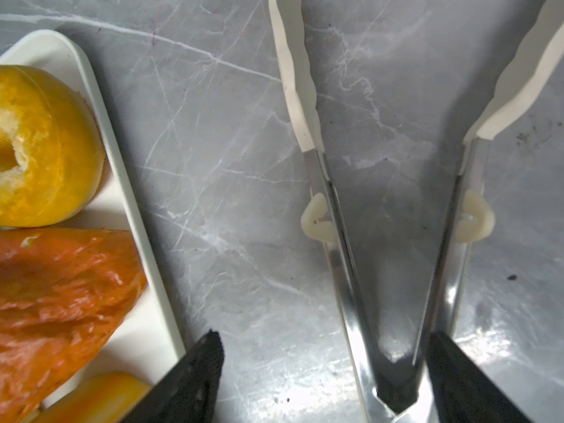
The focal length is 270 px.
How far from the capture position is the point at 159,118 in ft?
0.578

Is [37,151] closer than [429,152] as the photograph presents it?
No

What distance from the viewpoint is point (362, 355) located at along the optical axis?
0.386ft

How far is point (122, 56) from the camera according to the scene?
0.185m

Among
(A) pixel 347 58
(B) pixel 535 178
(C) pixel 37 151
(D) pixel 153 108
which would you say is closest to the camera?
(B) pixel 535 178

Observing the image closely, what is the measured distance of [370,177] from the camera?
0.130m

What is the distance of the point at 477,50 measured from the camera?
110 millimetres

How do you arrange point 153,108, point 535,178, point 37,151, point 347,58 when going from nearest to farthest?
point 535,178 < point 347,58 < point 37,151 < point 153,108

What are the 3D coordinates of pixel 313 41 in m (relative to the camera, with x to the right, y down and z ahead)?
(0.017, -0.086, 0.139)

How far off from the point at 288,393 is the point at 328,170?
0.111 metres

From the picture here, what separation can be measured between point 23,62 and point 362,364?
273 mm

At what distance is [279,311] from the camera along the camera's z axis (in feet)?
0.494

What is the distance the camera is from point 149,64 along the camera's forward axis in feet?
0.584

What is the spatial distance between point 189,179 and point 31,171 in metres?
0.072

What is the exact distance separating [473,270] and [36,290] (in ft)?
0.671

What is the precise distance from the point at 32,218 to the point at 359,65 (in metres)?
0.187

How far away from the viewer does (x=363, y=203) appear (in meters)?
0.132

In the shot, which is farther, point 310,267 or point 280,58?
point 310,267

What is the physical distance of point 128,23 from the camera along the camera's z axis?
0.601 feet

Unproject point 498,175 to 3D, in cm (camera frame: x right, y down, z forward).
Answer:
(9.8, -1.5, 10.9)

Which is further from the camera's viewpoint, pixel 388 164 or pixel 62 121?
pixel 62 121

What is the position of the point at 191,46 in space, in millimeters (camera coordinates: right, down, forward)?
(-53, -93, 167)

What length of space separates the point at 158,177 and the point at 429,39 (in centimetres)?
16.7
